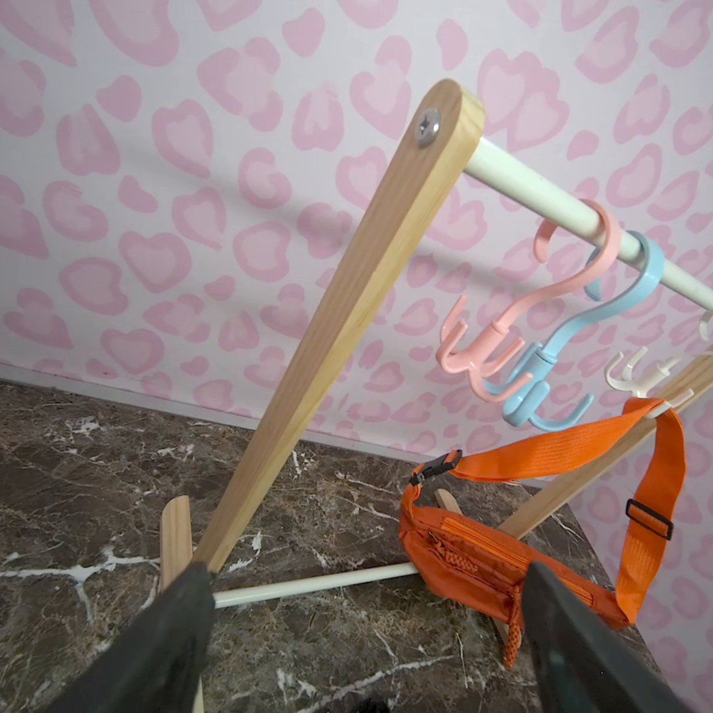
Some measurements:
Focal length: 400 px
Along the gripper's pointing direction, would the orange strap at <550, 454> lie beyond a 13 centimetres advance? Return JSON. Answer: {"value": true}
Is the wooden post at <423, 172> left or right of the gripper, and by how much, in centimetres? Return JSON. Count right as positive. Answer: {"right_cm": 2.1}
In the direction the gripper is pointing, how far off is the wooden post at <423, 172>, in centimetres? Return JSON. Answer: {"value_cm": 9.5}
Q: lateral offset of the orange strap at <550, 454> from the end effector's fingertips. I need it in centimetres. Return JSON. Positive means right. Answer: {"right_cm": 18.9}
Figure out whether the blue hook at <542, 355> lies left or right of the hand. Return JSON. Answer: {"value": "right"}
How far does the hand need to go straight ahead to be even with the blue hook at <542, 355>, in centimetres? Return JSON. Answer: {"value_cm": 17.3}
